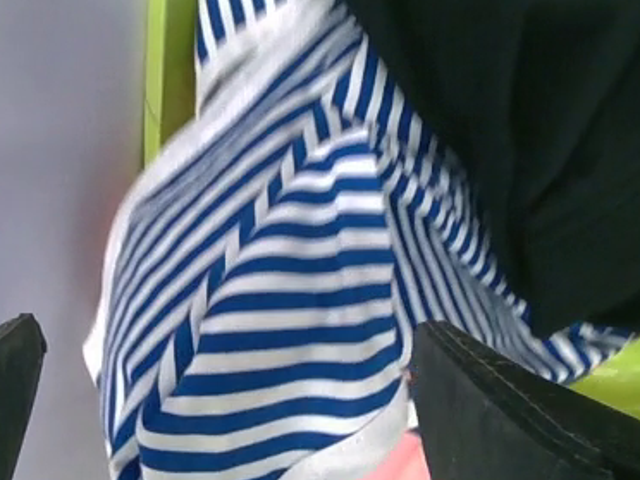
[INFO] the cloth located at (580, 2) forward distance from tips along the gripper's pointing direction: 74 mm.
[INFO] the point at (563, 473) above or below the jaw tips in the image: Below.
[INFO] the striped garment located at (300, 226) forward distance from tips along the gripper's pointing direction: 49 mm.
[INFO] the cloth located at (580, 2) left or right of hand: Right.
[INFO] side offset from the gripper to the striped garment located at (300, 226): 19 mm to the right.
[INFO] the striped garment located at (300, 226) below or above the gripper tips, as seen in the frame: Above.
